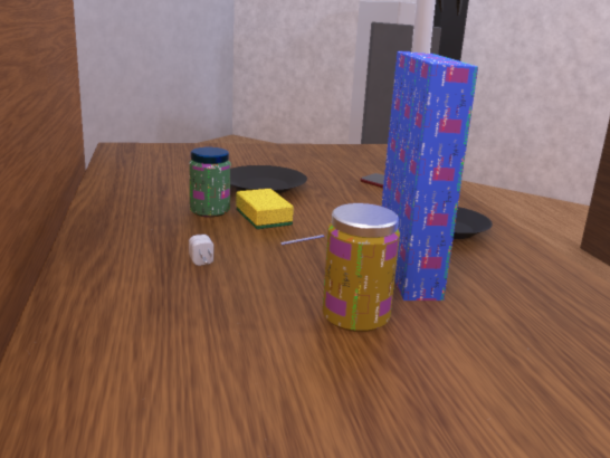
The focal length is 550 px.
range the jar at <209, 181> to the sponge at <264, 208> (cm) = 10.4
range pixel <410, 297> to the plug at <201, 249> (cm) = 29.4
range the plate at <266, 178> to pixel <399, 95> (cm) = 48.4
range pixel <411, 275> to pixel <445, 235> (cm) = 6.8
